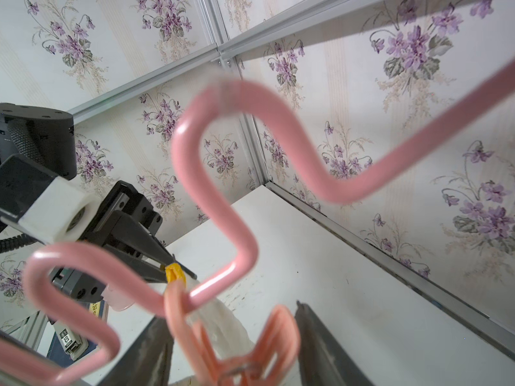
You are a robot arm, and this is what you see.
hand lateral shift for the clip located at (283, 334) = Right by 0.019m
